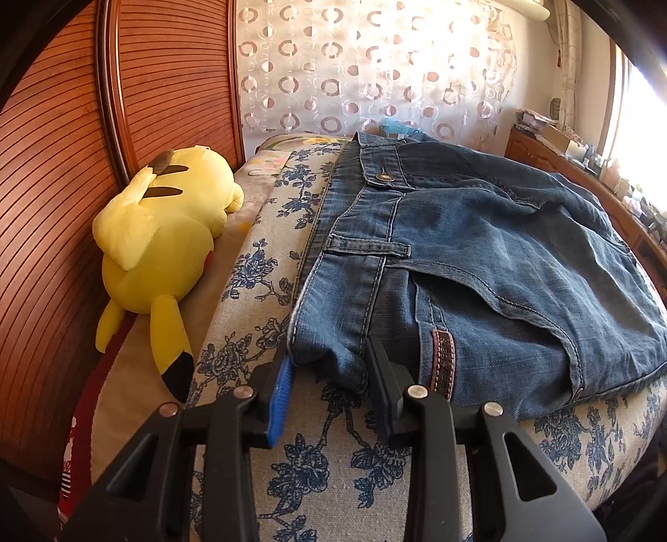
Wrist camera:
From the lens, the yellow plush toy at <159, 245> is about 1.1 ft away.
Of the spot at pixel <397, 148> and the spot at pixel <370, 112>, the one farther from the camera is the spot at pixel <370, 112>.
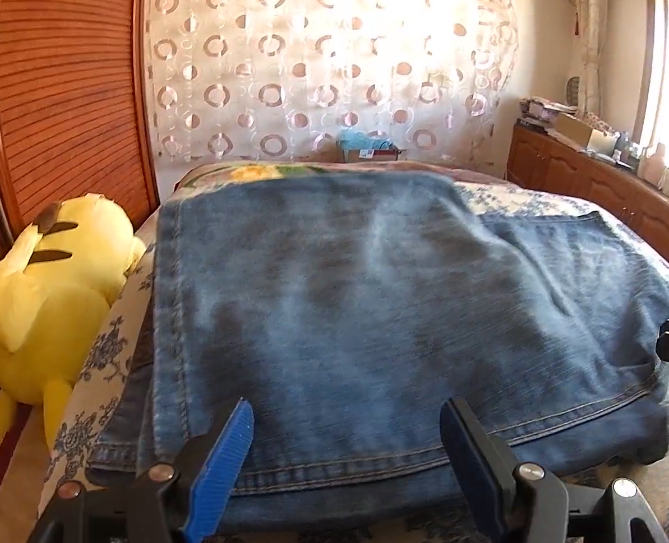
From the lens, the plush at <54, 311> is about 1.2 ft away.
Of the spot at pixel <384, 461> and the spot at pixel <565, 176>, the one farther from the camera is the spot at pixel <565, 176>.
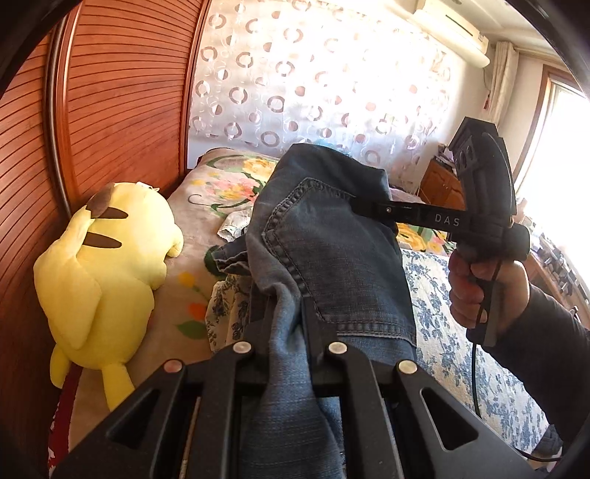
From the lens, the spot at pixel <292, 279> is about 0.4 ft away.
Of the spot at pixel <225, 109> and the spot at pixel <446, 210>, the one farther from the camera is the spot at pixel <225, 109>.
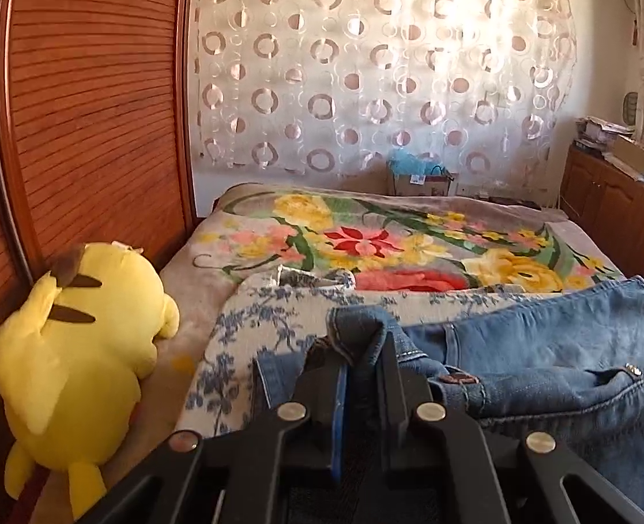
From the lens, the wooden wardrobe at <98, 69> is about 1.9 ft away.
Of the bed at <542, 236> and the spot at pixel <264, 20>, the one farther from the camera is the spot at pixel <264, 20>.
